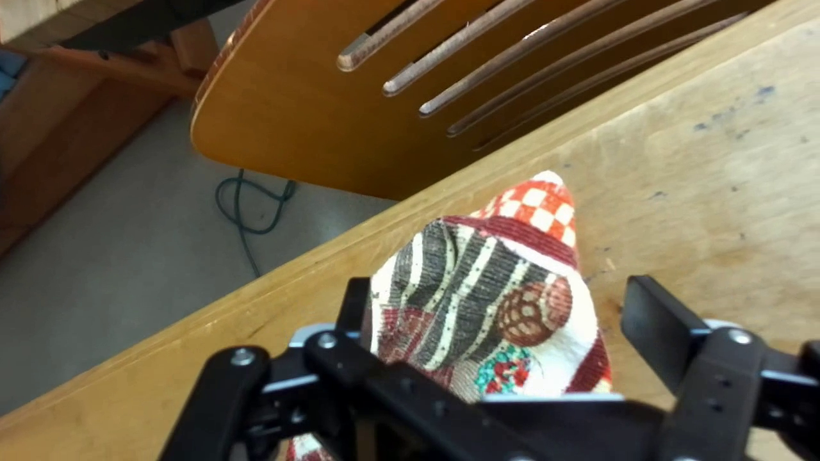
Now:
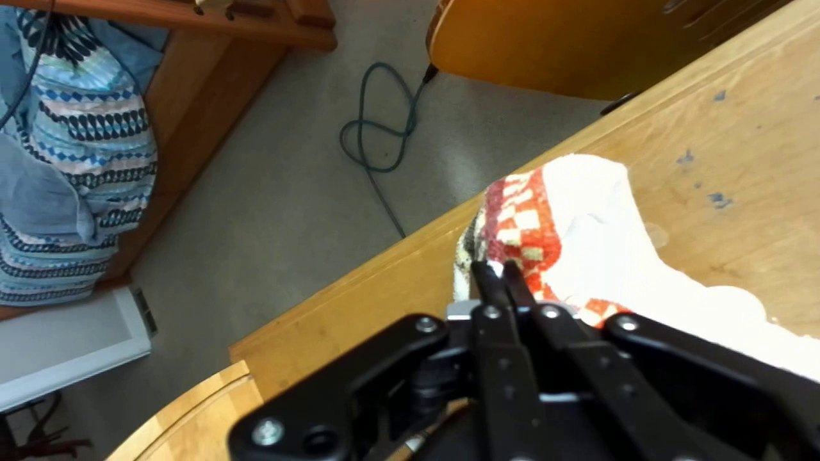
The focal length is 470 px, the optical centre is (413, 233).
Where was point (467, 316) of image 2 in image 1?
on the gripper
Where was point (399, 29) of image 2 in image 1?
hidden
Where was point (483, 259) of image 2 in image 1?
moved
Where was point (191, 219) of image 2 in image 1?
[36, 259]
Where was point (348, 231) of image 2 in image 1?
[212, 291]
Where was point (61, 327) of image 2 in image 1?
out of view
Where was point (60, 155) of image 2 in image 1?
out of view
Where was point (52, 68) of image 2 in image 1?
out of view
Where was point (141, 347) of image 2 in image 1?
out of view
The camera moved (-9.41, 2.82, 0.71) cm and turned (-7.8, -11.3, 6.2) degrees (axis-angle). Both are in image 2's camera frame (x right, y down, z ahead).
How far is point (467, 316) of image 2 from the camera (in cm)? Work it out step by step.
Match in image 1: it moves with the camera, so can't triangulate
Depth ~ 13.3 cm
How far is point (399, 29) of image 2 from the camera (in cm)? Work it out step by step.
Match in image 1: hidden, so can't triangulate
Depth ~ 120.5 cm
